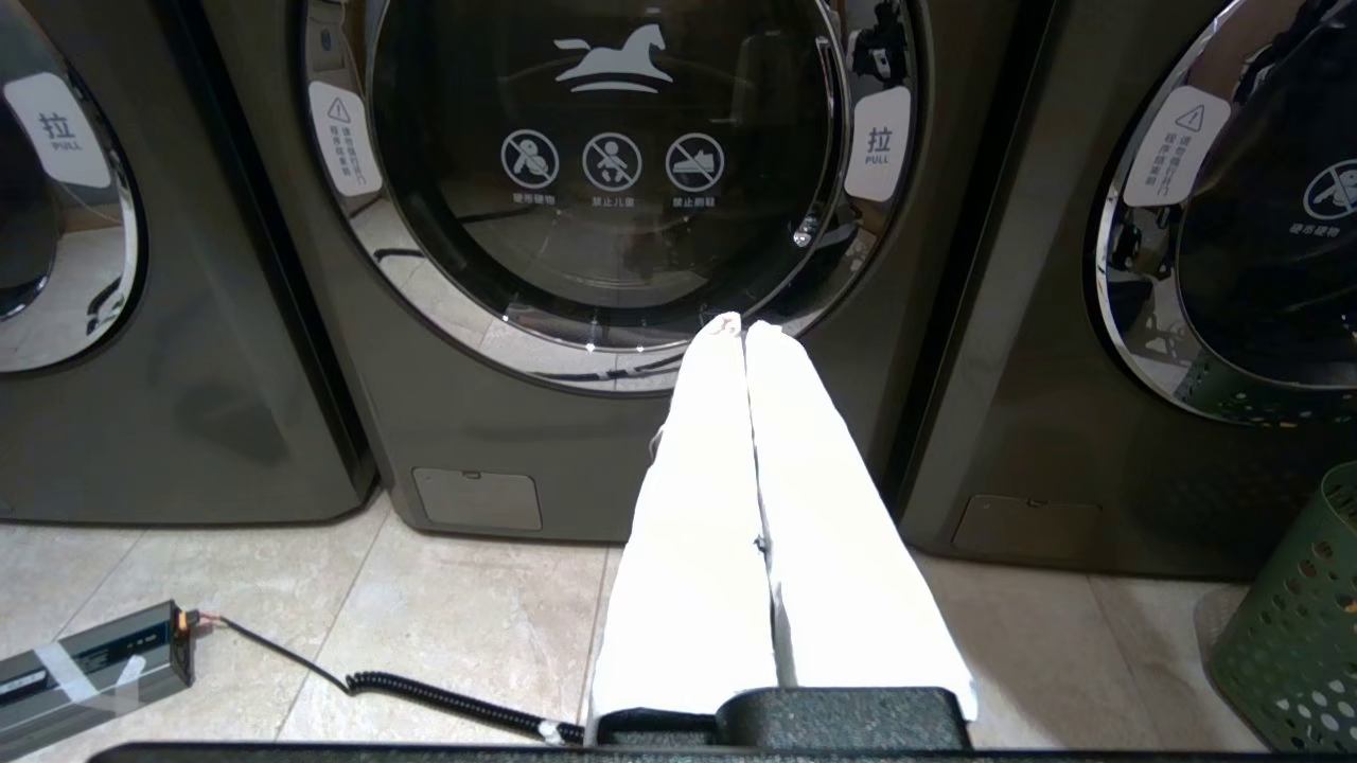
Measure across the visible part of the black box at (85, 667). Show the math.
Real span ≈ 11.1 cm
Edge pixels: (73, 635), (105, 721)
Apparent span = √((105 - 73)² + (721 - 635)²) = 92 px
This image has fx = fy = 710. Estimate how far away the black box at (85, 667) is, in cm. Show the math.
Depth = focal length × real span / apparent span = 710 × 11.1 / 92 = 85.7 cm
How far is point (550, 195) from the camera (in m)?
0.655
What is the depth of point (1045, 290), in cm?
68.8
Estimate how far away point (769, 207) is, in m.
0.663
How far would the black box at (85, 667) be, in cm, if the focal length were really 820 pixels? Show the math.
Depth = focal length × real span / apparent span = 820 × 11.1 / 92 = 98.9 cm
